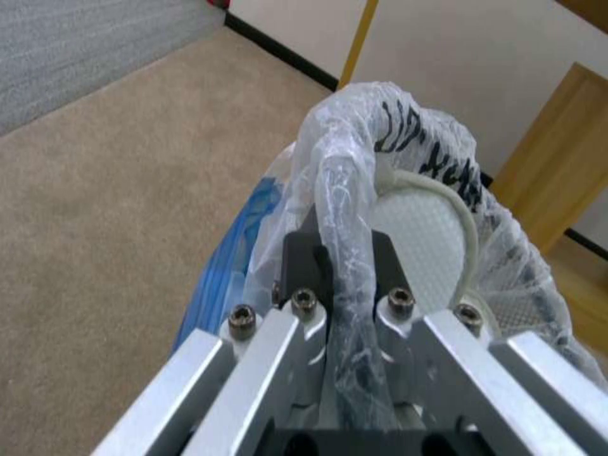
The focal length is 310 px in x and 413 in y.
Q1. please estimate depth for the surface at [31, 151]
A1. The surface at [31, 151] sits about 22.2 in away.

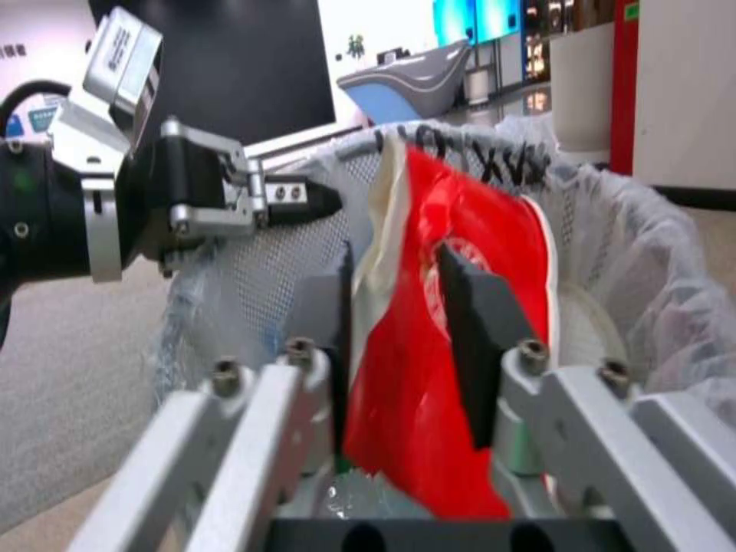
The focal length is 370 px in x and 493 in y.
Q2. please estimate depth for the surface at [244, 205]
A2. The surface at [244, 205] sits about 8.2 in away.

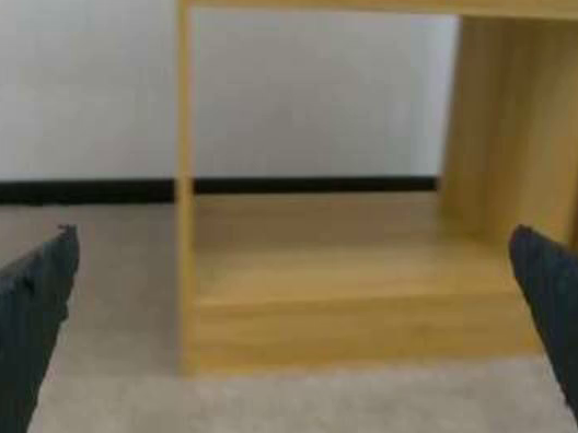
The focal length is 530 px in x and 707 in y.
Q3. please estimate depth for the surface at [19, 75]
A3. The surface at [19, 75] sits about 46.1 in away.

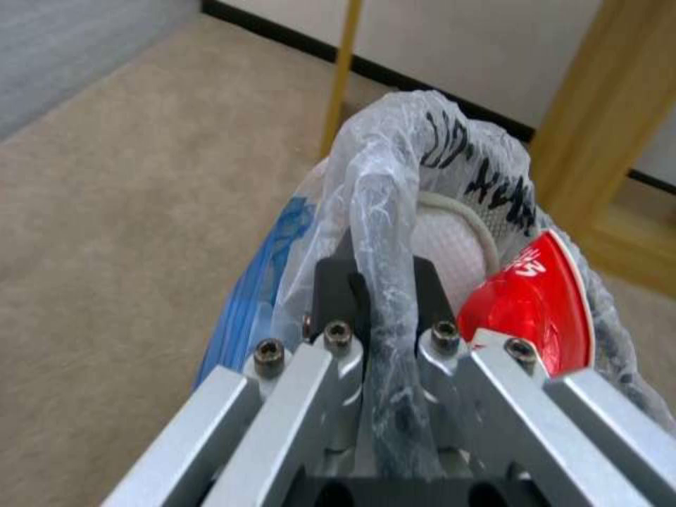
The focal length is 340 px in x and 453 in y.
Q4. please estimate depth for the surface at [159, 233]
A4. The surface at [159, 233] sits about 22.0 in away.

